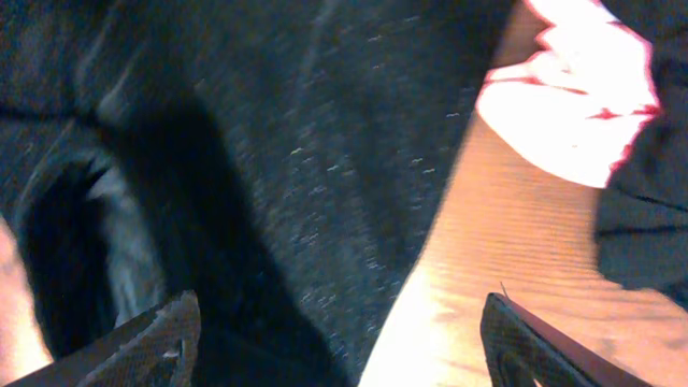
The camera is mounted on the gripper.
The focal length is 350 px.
Give the lateral move that would center the gripper on the black fabric seen at <641, 227>. Answer in a sentence. With respect to the gripper tips, the lateral displacement of the black fabric seen at <641, 227> is 24.1 cm to the right.
Tell me the sideways offset of the black glittery garment seen at <232, 130> relative to the end effector. Answer in a sentence. The sideways correction needed to align the end effector with the black glittery garment seen at <232, 130> is 10.9 cm to the left.
Along the gripper's axis, how far is the black glittery garment seen at <232, 130> ahead of the jaws? Answer in a sentence. The forward distance from the fingertips along the tool axis to the black glittery garment seen at <232, 130> is 26.9 cm.
How much approach distance remains between the fingertips and the black fabric seen at <641, 227>? Answer in a sentence. The approach depth from the fingertips to the black fabric seen at <641, 227> is about 17.1 cm.
